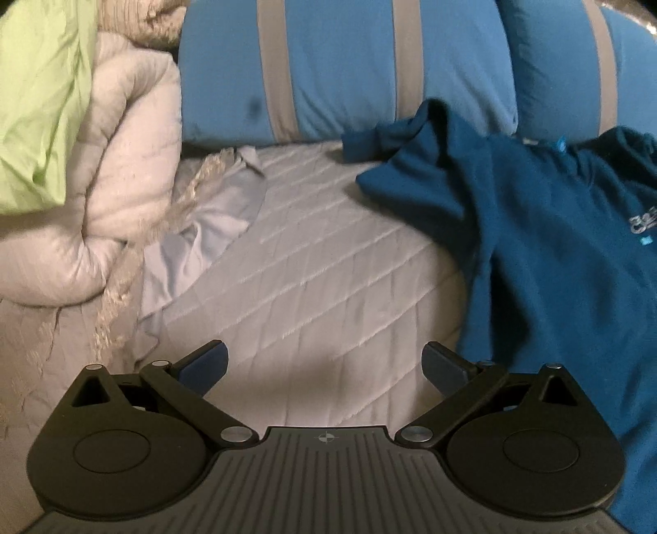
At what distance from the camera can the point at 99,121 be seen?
0.890 ft

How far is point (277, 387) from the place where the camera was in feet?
0.702

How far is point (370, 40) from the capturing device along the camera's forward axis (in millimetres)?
342

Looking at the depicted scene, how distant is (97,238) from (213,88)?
283 mm

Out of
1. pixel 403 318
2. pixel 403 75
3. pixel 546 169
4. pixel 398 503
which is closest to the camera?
pixel 398 503

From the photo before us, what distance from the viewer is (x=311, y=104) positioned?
0.408 metres

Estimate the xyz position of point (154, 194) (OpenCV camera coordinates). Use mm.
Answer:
(-235, -111, 365)

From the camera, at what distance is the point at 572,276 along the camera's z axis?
0.211 metres

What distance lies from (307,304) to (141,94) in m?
0.398

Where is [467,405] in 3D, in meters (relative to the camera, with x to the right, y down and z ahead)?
(0.037, 0.034, 0.069)

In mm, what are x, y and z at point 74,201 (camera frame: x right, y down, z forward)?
(-297, -87, 265)

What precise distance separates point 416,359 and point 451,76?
0.396 m

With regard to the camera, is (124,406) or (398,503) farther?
(124,406)

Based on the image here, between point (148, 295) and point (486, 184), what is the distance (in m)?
0.365

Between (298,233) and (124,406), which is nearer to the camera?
(124,406)

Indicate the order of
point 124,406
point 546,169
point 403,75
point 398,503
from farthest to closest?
1. point 403,75
2. point 546,169
3. point 124,406
4. point 398,503

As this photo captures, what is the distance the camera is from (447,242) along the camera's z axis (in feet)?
0.895

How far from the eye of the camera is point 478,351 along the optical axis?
0.183m

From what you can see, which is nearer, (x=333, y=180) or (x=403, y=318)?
(x=403, y=318)

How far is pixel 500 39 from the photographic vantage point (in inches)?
12.44

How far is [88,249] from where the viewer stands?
0.972 ft

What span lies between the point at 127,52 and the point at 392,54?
398 millimetres

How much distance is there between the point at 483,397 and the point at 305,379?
0.161 meters
